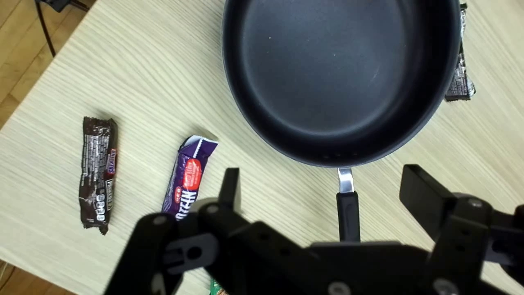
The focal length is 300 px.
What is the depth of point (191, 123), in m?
0.37
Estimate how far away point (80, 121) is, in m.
0.34
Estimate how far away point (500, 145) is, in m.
0.47
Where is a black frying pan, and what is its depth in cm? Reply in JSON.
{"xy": [339, 64], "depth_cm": 38.7}
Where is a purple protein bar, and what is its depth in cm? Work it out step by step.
Location: (197, 148)
Edge pixels: (173, 171), (199, 181)
Size in pixels = √((199 - 173)² + (181 - 171)²) = 28 px
Actual size ≈ 3.4 cm
Depth = focal length × actual size / size in pixels = 300 × 3.4 / 28 = 36.4 cm
